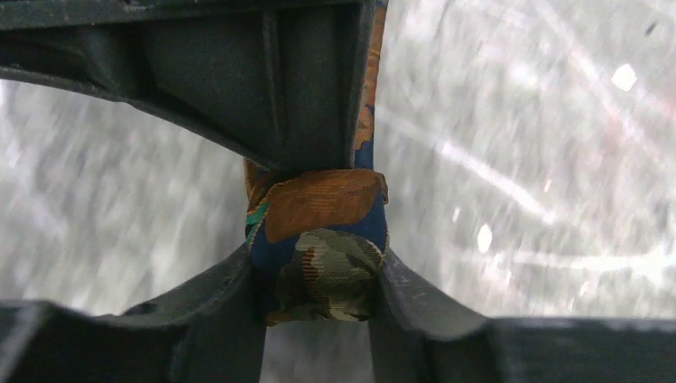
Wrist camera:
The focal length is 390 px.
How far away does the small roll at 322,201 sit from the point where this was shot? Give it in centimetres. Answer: ~11.0 centimetres
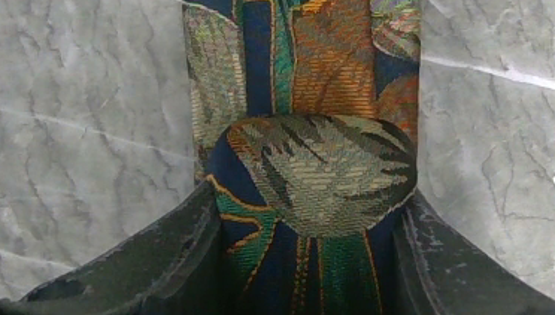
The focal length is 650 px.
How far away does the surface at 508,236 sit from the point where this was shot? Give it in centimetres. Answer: ~15.7 centimetres
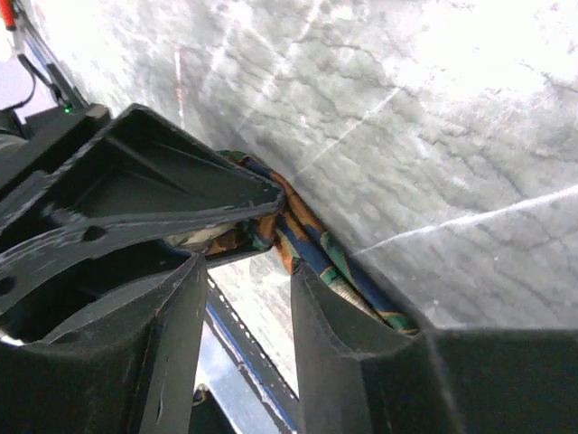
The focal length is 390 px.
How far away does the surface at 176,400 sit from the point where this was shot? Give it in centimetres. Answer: ~9.3 centimetres
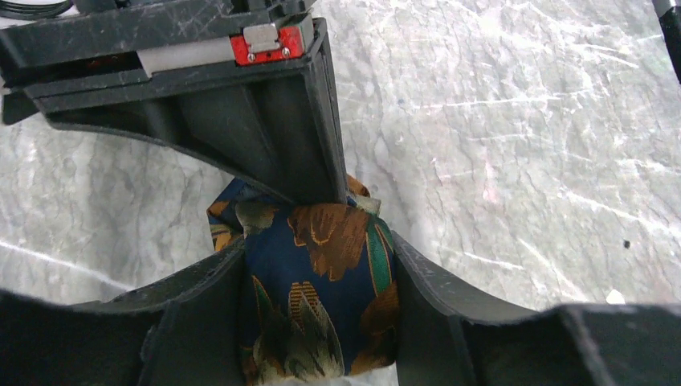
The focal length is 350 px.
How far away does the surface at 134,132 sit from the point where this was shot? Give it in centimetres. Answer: ~11.8 centimetres
